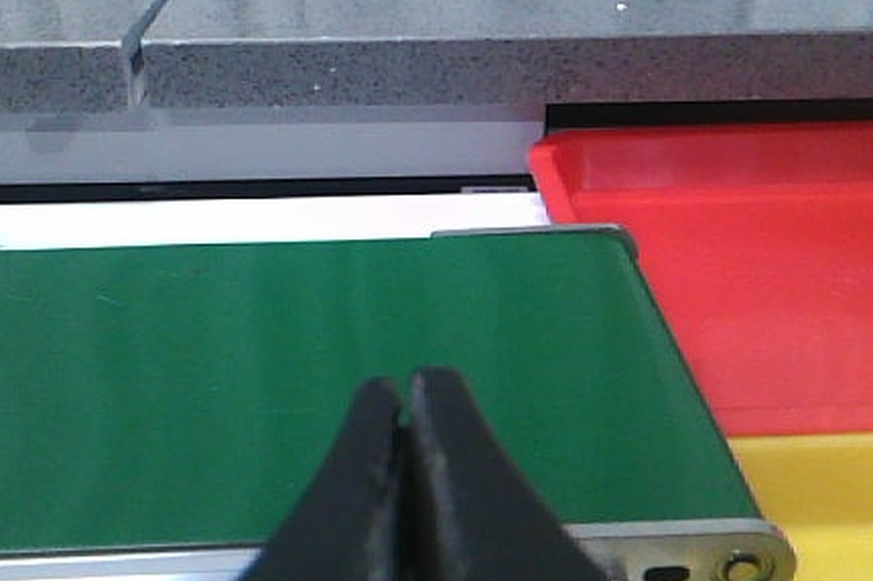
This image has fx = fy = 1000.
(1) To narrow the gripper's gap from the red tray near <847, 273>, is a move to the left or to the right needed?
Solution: right
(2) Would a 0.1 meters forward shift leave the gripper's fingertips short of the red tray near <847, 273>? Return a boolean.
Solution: true
